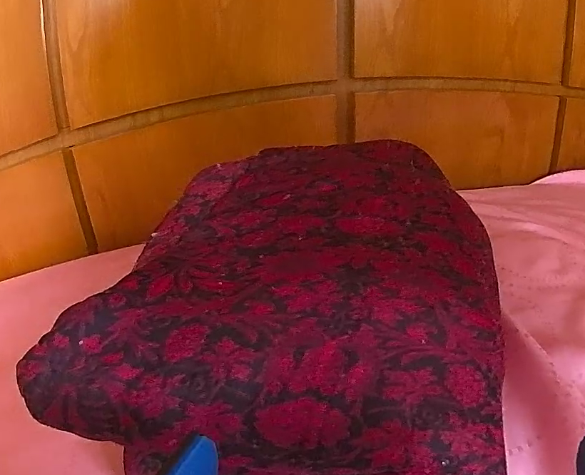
[request] How long would a straight line from the point at (311, 59) to the point at (316, 333) be?
A: 488 millimeters
B: 997 millimeters
[reply] A
[request] Checking: how far is the point at (34, 220) from the point at (16, 297)?
A: 286 millimeters
B: 158 millimeters
C: 87 millimeters
D: 48 millimeters
[reply] B
[request] Tell me the distance from the camera to the point at (424, 258).
A: 124 millimeters
B: 279 millimeters
C: 186 millimeters
[reply] C
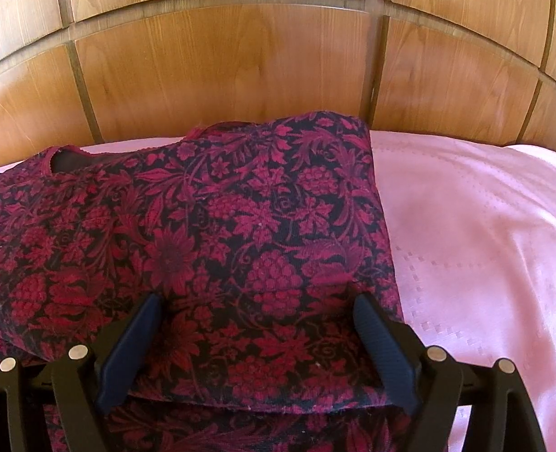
[request] How long would a straight line from the point at (459, 159) to the point at (242, 411) be?
A: 456 millimeters
B: 220 millimeters
C: 316 millimeters
D: 152 millimeters
[reply] C
[request] Checking: how far is the point at (69, 278) from the point at (113, 34)?
A: 578 millimeters
B: 292 millimeters
[reply] B
[request] Tell me the distance from the camera to the point at (431, 179).
A: 138 millimeters
B: 237 millimeters
[reply] B
